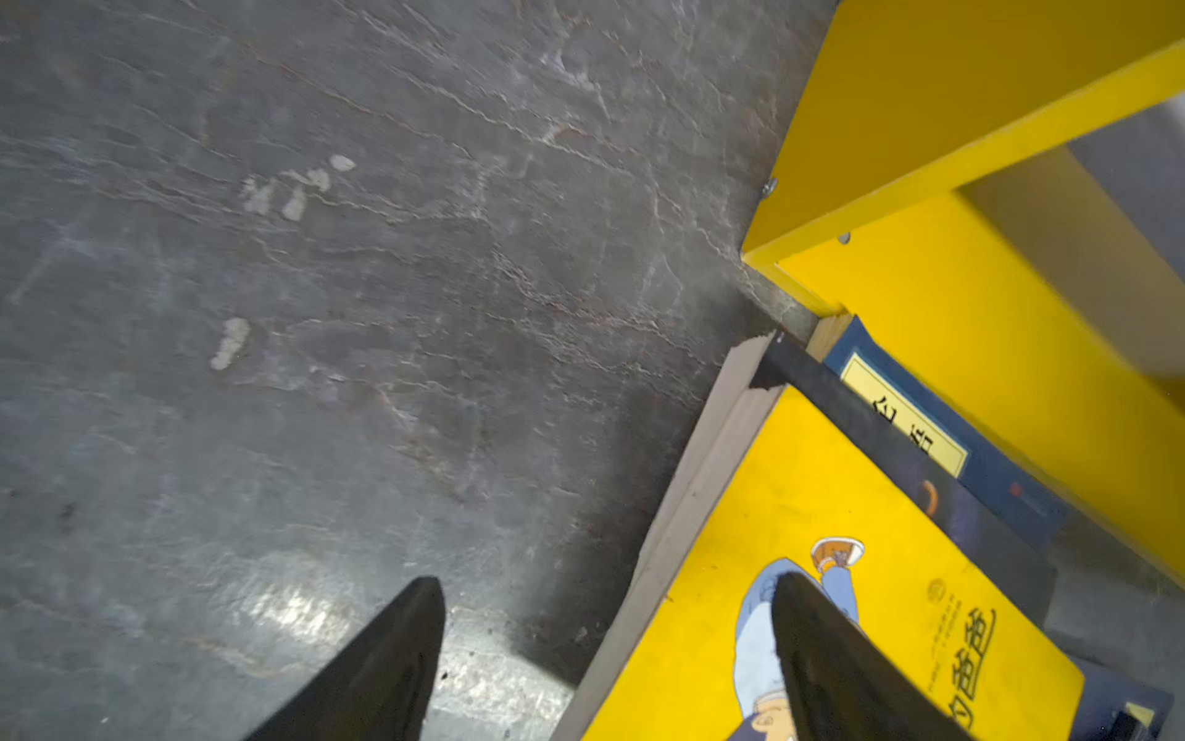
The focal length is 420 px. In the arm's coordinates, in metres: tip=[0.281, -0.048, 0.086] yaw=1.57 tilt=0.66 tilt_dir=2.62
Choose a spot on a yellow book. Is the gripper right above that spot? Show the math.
Yellow book: at (812, 513)
Going straight down, the gripper lands at: (530, 518)
Gap right in the picture ≈ 0.090 m
Gap up in the picture ≈ 0.005 m
Picture right, in the arm's axes = (cos(yaw), sin(yaw)) = (cos(1.57), sin(1.57)) = (0.001, 1.000)
Picture up, in the arm's axes = (-sin(yaw), cos(yaw)) = (-1.000, 0.001)
Move = gap right · picture right + gap up · picture up = 0.090 · (0.001, 1.000) + 0.005 · (-1.000, 0.001) = (-0.005, 0.090) m
Target = tip + move = (0.281, -0.048) + (-0.005, 0.090) = (0.276, 0.042) m
Distance to move = √((-0.005)² + 0.090²) = 0.090 m
Lined up (within 0.02 m)? 0.090 ≥ 0.02, so no
